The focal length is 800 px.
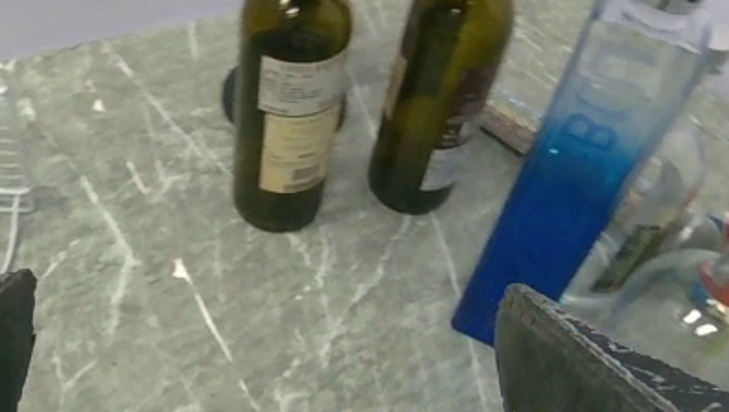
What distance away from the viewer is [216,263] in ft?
1.98

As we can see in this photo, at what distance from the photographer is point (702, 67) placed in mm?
413

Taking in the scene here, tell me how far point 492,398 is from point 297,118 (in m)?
0.24

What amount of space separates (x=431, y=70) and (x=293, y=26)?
0.12m

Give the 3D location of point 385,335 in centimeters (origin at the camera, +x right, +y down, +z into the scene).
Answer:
(1.4, 9.6, 59.1)

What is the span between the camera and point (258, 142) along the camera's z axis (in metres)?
0.56

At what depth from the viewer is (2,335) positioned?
0.12 m

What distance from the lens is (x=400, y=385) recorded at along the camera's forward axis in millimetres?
566

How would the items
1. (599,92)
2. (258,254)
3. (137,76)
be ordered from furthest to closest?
(137,76)
(258,254)
(599,92)

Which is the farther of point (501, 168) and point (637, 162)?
point (501, 168)

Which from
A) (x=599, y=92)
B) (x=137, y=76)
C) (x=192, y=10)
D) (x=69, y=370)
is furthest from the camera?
(x=192, y=10)

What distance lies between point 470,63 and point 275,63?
0.14 metres

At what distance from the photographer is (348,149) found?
0.71 meters

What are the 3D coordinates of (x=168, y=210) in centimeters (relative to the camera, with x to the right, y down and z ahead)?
(-15.9, 0.4, 63.1)

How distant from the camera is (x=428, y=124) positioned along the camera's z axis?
598 millimetres

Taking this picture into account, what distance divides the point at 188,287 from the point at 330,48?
0.693ft

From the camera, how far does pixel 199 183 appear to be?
0.66 metres

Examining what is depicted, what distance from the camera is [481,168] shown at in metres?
0.73

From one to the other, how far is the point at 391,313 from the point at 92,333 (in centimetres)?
21.8

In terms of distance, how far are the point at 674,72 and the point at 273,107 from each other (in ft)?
0.81

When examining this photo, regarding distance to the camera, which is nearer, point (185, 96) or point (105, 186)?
point (105, 186)

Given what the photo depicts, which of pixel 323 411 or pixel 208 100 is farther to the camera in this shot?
pixel 208 100

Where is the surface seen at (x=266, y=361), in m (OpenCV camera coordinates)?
(-0.070, 0.110, 0.558)
